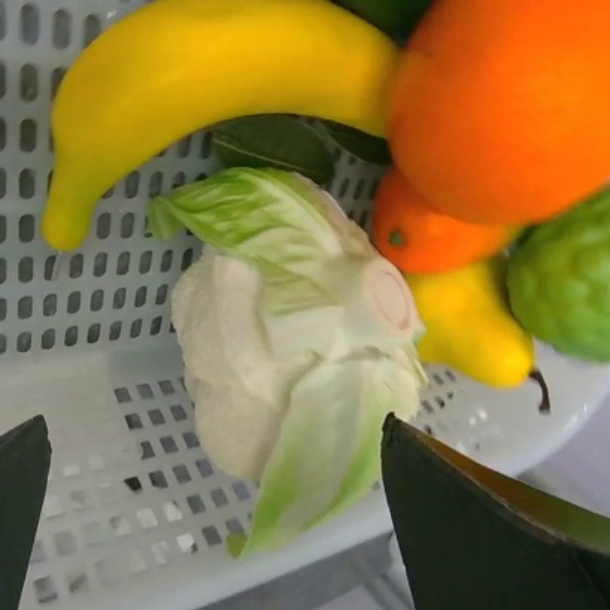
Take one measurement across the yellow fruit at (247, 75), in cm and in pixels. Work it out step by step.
True size ≈ 11.1 cm
Edge pixels: (56, 146), (375, 28)
Size in pixels = √((375 − 56)² + (146 − 28)²) = 340 px
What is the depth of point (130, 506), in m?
0.21
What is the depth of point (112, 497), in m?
0.21
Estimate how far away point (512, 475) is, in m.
0.30
